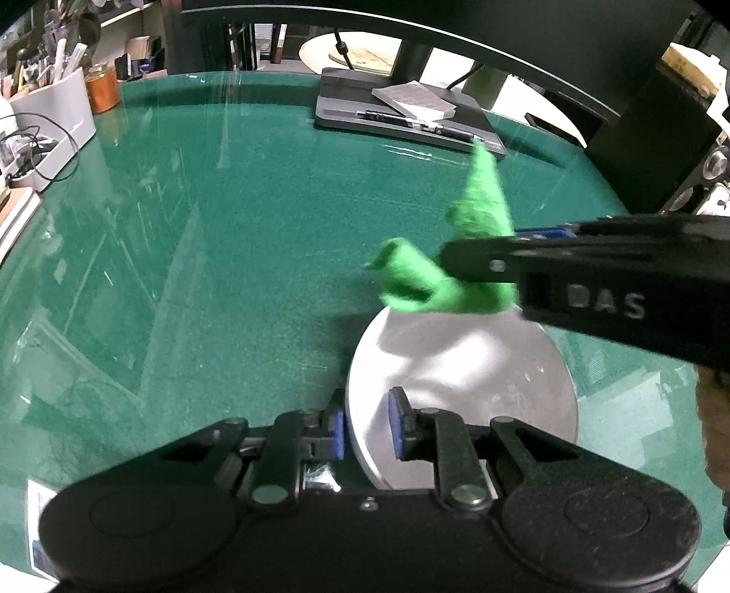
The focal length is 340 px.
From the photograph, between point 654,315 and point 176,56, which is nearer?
point 654,315

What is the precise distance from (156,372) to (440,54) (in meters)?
1.054

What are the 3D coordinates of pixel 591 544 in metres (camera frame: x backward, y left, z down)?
(-0.038, -0.038, 0.039)

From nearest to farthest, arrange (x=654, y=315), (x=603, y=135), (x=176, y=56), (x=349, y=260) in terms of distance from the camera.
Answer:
(x=654, y=315) < (x=349, y=260) < (x=603, y=135) < (x=176, y=56)

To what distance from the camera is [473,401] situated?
163 millimetres

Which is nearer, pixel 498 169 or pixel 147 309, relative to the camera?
pixel 147 309

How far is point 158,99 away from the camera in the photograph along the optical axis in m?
0.310

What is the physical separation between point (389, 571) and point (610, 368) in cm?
28.7

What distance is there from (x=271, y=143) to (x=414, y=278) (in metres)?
0.238

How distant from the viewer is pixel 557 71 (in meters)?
0.276

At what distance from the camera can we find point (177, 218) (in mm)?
220

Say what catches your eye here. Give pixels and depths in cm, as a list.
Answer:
- shiny metal bowl [461, 388]: 16.5 cm
- green cloth [437, 283]: 14.5 cm

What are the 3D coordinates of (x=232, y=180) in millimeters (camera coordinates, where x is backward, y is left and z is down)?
(-252, 115, -112)

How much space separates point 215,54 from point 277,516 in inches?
86.96

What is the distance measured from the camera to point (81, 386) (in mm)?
145

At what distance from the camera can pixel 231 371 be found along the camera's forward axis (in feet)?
0.578

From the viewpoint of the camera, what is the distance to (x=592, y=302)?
0.073m

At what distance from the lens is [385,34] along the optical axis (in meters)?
0.259
